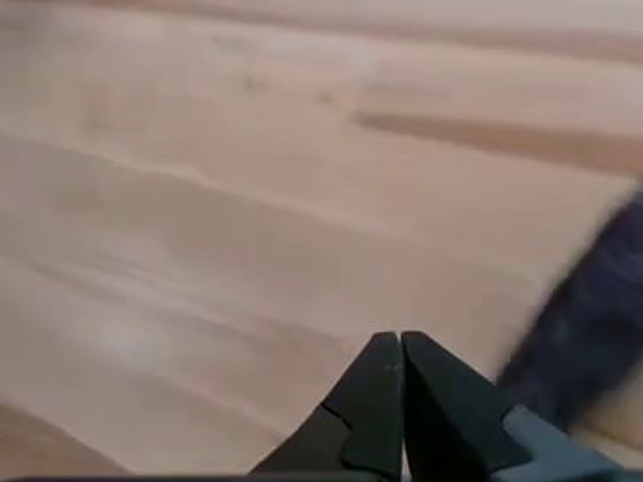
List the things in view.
Wooden surface, gripper fingers, dark bluish item

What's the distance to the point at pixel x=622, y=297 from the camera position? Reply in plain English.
In this image, the depth of the point at pixel x=622, y=297 is roughly 179 millimeters.

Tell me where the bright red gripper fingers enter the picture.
The gripper fingers are black, not red, and they enter from the bottom edge.

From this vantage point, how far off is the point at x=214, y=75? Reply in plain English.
The point at x=214, y=75 is at a depth of 302 millimeters.

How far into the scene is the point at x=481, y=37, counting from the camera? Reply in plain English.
The estimated depth of the point at x=481, y=37 from the camera is 242 millimeters.

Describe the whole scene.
A pale wooden surface with visible grain fills most of the view, and the picture is blurry. Black gripper fingers reach in from the bottom edge, and a dark, bluish item is partly visible at the right edge.

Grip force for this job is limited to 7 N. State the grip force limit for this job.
7 N

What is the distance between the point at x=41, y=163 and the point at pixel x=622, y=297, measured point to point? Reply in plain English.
The straight-line distance between the point at x=41, y=163 and the point at pixel x=622, y=297 is 313 millimeters.

